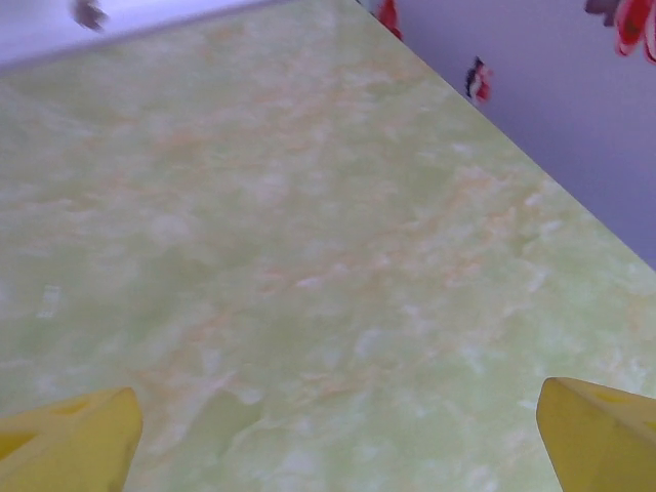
### Need the farther of the surface at (226, 407) and the surface at (453, 241) from the camera.
a) the surface at (226, 407) b) the surface at (453, 241)
b

### Does the surface at (176, 196) lie farther from the camera than the surface at (418, 308)?
a) Yes b) No
a

### distance the surface at (90, 65) and the surface at (226, 407)
a) 655 mm b) 227 mm c) 133 mm d) 385 mm
d

### Could you figure out which of the surface at (57, 260) and the surface at (90, 65) is farther away?
a) the surface at (90, 65) b) the surface at (57, 260)
a

